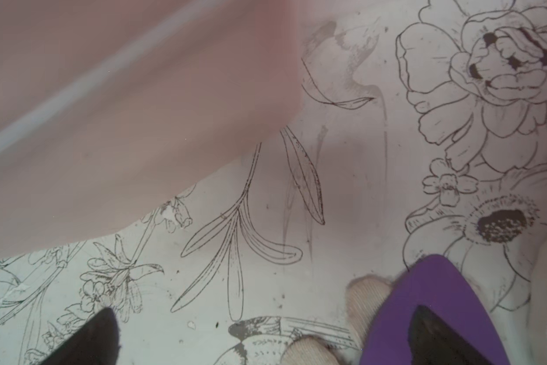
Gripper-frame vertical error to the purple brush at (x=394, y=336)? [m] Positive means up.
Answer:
-0.048
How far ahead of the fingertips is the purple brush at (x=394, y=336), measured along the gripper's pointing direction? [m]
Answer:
0.029
